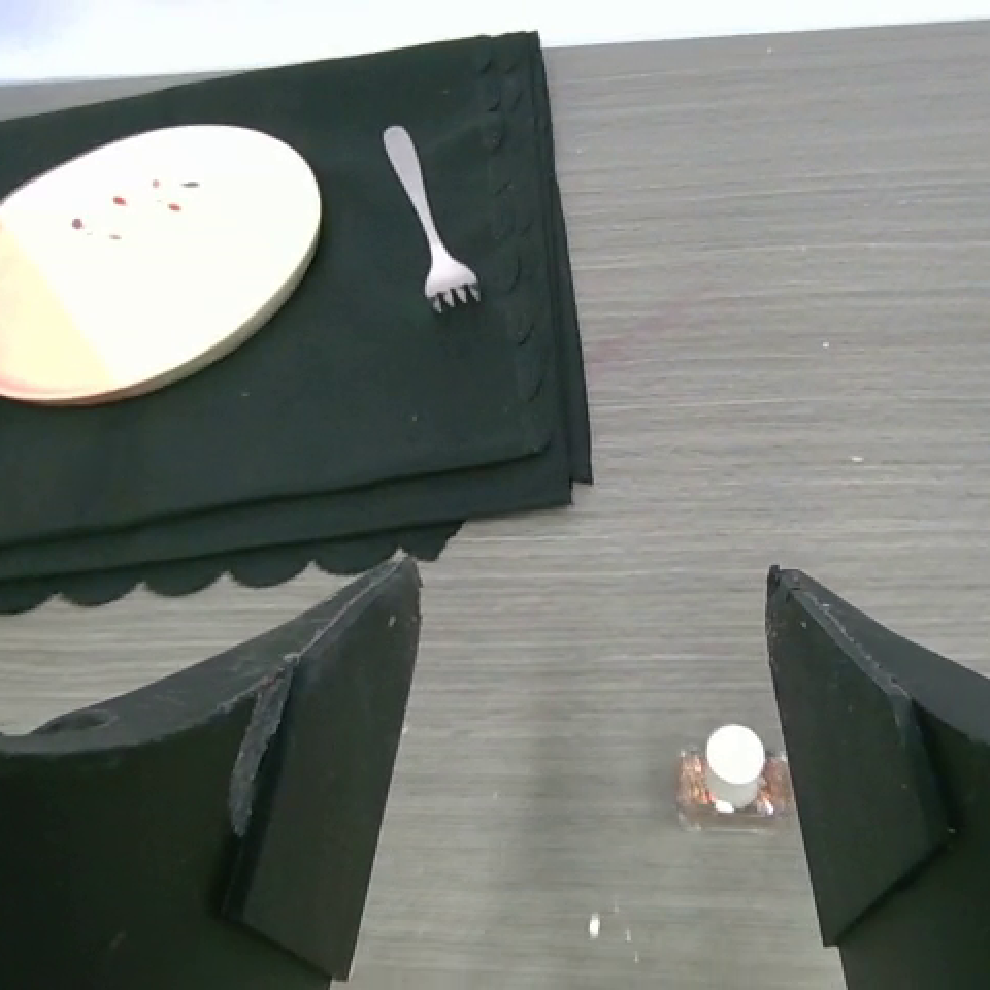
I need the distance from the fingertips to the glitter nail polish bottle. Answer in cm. around 9.6 centimetres
